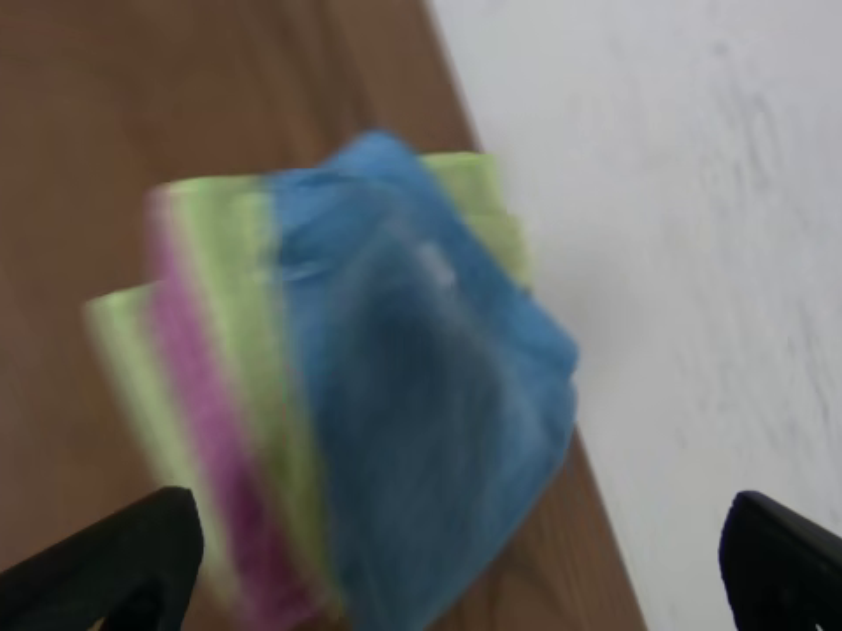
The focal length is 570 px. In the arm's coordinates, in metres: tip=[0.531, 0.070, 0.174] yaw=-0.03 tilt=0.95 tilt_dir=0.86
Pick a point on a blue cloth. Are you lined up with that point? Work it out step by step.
Blue cloth: pixel (437, 358)
Where the gripper would land if it went straight down: (154, 472)
Error right in the picture: about 0.069 m
Error up in the picture: about 0.044 m
Picture right, in the arm's axes = (cos(yaw), sin(yaw)) = (cos(-0.03), sin(-0.03)) = (1.000, -0.030)
Picture up, in the arm's axes = (-sin(yaw), cos(yaw)) = (0.030, 1.000)
Move = error right * picture right + error up * picture up = 0.069 * (1.000, -0.030) + 0.044 * (0.030, 1.000) = (0.070, 0.042) m
Target = tip + move = (0.531, 0.070) + (0.070, 0.042) = (0.601, 0.112) m
Length of the move = sqrt(0.070^2 + 0.042^2) = 0.082 m
Lined up (within 0.02 m)? 0.082 >= 0.02, so no
